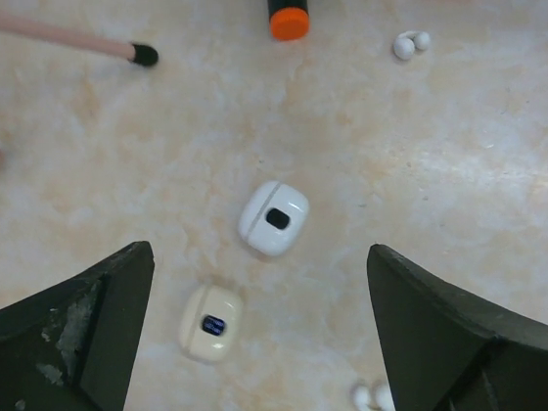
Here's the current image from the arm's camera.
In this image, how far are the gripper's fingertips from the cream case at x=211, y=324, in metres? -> 0.172 metres.
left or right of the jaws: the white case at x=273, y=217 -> Right.
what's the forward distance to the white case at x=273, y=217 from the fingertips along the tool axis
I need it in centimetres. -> 11.0 centimetres.
